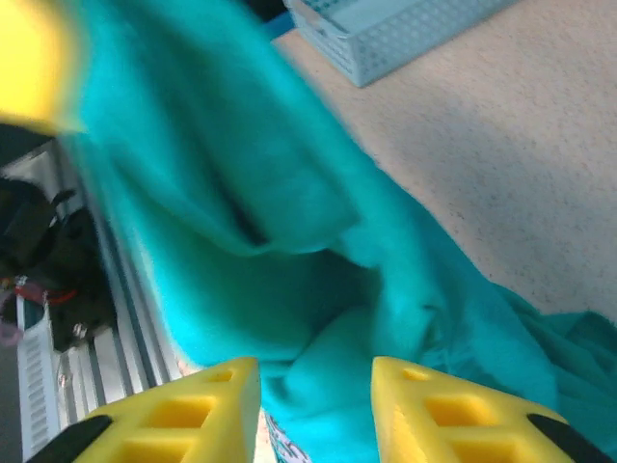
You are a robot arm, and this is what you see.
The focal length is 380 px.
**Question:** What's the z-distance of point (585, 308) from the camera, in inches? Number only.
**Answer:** 11.9

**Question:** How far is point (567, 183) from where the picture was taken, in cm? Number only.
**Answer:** 36.4

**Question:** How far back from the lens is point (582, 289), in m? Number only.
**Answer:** 0.311

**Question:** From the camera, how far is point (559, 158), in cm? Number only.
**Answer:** 38.0

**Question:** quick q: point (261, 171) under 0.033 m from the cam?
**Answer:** No

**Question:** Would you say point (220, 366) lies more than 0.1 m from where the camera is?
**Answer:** No

